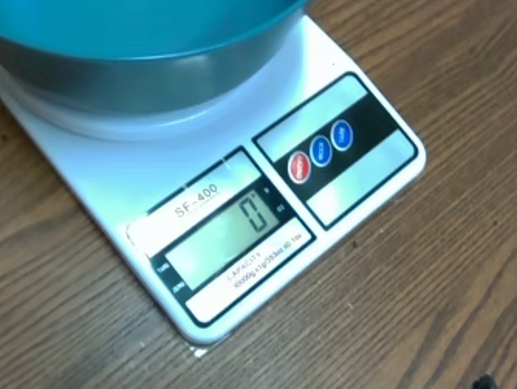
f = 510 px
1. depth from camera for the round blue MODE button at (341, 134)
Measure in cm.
~24.5 cm.
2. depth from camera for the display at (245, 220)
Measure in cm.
~22.7 cm.
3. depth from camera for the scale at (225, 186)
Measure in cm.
~23.0 cm.
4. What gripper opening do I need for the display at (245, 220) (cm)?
~2.0 cm.
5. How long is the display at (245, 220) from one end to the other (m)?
~0.051 m.
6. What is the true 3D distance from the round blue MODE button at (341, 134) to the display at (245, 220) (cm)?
~6.6 cm.
